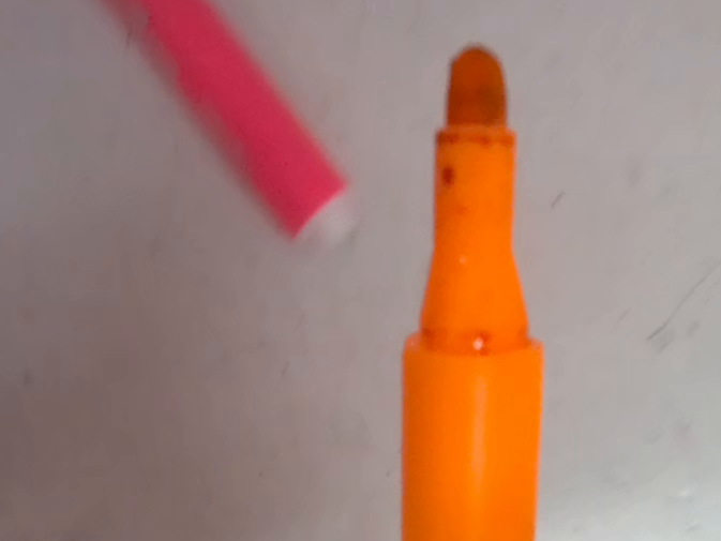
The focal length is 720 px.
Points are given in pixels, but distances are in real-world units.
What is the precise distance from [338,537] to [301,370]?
3.5 cm

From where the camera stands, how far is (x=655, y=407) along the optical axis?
6.32 inches

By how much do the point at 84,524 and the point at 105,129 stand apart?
75mm

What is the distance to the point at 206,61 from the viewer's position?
0.490 feet

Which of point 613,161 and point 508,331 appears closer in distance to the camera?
point 508,331

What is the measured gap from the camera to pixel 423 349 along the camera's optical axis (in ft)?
0.229

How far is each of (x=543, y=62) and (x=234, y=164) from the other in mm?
71

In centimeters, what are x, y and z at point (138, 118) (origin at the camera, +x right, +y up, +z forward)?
(-4.3, 2.7, 15.9)

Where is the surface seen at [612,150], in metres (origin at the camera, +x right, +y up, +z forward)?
(0.058, 0.025, 0.165)

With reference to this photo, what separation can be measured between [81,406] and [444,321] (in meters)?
0.108

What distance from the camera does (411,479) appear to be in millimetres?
71

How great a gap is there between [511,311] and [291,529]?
10.1 cm

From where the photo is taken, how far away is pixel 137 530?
151 millimetres

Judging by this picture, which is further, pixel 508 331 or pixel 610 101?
pixel 610 101

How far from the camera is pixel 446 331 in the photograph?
69mm

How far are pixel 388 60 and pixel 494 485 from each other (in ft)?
0.372

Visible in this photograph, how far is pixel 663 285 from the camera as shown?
163mm

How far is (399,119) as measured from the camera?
6.40 inches

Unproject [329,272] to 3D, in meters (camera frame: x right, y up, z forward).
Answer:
(-0.006, -0.001, 0.159)

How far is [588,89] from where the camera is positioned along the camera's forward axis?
0.166m
